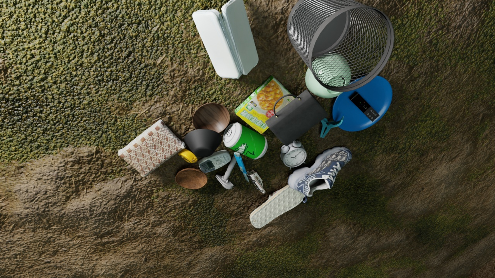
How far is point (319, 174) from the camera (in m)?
1.280
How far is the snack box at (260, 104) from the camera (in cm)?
115.9
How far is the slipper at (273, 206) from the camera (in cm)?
142.6
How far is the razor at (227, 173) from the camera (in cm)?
126.4
